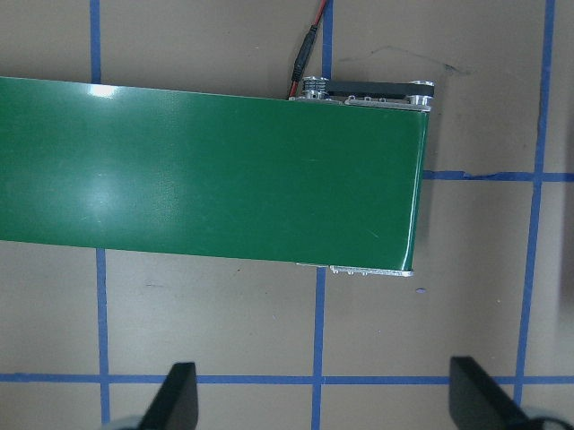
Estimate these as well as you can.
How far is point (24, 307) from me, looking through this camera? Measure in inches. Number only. 18.2
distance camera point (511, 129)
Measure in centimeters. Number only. 45.3
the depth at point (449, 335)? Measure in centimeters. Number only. 48.0
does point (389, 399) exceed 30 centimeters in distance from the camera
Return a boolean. True
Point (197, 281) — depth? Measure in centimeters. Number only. 46.4
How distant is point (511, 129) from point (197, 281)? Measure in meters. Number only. 0.385
